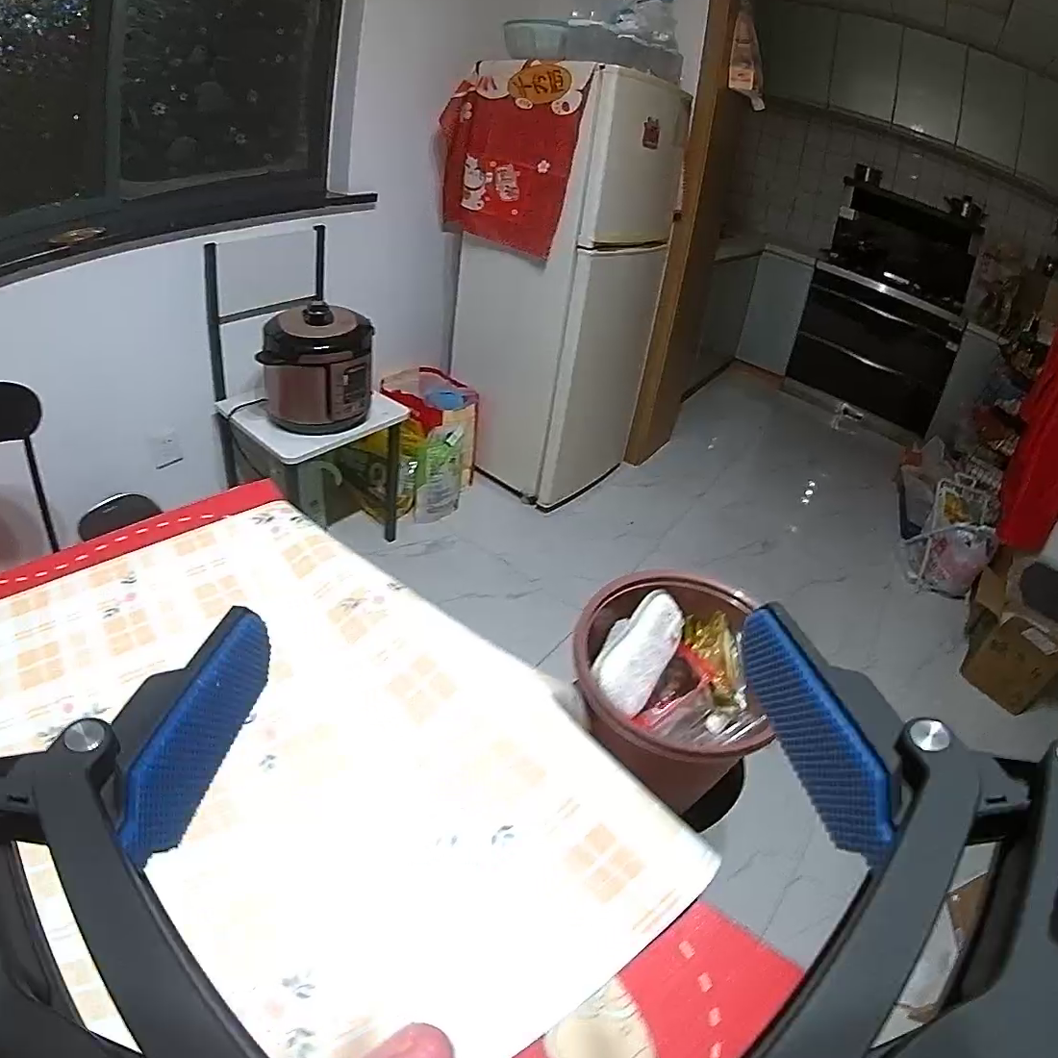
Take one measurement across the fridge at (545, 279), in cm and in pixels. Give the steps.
Actual size ≈ 64.7 cm
Edge pixels: (460, 262), (657, 303)
Apparent size = sqrt((657 - 460)^2 + (303 - 262)^2) = 201 px
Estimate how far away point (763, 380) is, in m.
3.199
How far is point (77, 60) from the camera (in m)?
0.862
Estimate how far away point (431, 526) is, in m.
1.813
